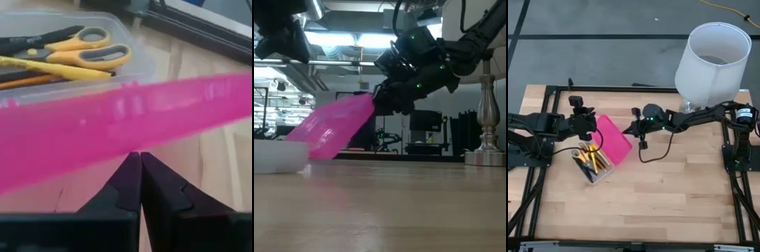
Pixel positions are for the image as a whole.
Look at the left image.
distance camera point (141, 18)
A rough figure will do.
About 39 centimeters
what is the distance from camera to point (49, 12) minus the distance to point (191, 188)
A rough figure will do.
About 28 centimeters
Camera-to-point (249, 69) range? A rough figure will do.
About 42 centimeters
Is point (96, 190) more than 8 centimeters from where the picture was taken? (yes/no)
Yes
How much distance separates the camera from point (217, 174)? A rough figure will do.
About 25 centimeters
